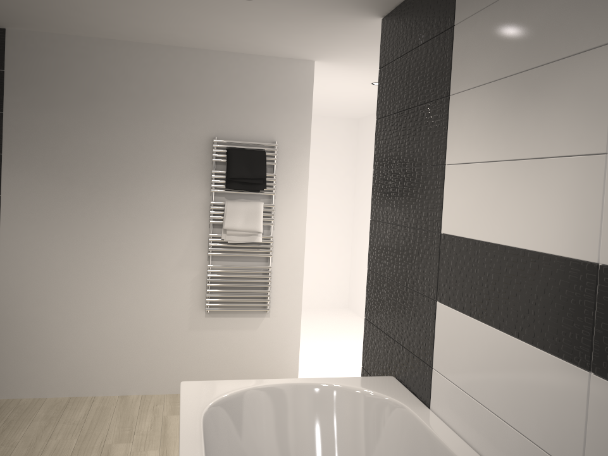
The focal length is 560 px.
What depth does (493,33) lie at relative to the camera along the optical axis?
194 cm

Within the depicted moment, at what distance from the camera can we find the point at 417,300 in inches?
98.3

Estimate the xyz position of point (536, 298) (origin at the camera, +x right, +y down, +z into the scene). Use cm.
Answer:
(69, 21, 166)

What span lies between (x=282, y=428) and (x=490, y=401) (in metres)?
0.98

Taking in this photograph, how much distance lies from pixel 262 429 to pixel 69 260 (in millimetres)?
2193

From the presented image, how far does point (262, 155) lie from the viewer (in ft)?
13.4

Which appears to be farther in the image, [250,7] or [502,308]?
[250,7]

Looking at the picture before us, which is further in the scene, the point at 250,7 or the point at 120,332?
the point at 120,332

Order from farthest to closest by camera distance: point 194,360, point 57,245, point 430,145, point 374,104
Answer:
1. point 374,104
2. point 194,360
3. point 57,245
4. point 430,145

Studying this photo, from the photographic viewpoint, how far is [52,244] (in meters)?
3.92

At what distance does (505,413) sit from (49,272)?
10.6 ft

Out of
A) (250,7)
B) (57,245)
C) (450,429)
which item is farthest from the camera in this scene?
(57,245)

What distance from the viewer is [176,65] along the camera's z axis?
3994 millimetres

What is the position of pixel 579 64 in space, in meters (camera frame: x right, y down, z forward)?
(0.75, -0.44, 1.50)

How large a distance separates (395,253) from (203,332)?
1965 millimetres

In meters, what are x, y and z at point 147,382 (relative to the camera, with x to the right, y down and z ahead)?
(-1.14, 1.12, 4.13)

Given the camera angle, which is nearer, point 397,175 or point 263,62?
point 397,175

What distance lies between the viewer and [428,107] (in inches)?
96.5

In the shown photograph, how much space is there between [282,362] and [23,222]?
2.11m

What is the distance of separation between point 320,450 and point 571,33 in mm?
1894

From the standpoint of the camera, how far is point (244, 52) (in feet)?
13.4

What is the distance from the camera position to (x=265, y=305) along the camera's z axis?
4.22m

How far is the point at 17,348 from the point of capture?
3927 mm
